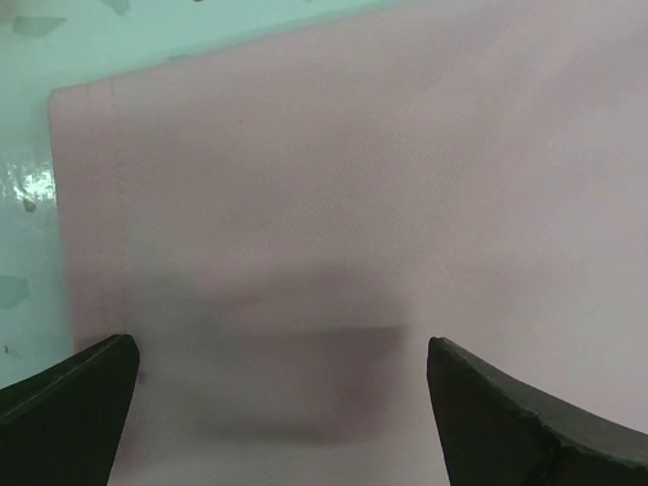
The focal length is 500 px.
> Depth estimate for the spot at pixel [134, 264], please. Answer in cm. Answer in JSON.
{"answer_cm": 14.7}
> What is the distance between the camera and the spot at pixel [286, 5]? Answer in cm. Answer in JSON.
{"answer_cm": 15.1}
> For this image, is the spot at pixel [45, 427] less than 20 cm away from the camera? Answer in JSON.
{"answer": true}
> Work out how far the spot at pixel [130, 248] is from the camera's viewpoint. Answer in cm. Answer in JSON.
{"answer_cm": 14.6}
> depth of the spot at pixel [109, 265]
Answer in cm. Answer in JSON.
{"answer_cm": 14.5}
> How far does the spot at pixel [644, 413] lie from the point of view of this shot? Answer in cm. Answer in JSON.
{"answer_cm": 19.5}
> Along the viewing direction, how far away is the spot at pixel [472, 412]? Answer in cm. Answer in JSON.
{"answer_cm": 10.9}
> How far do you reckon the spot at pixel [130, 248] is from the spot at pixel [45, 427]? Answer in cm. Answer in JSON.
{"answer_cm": 6.4}
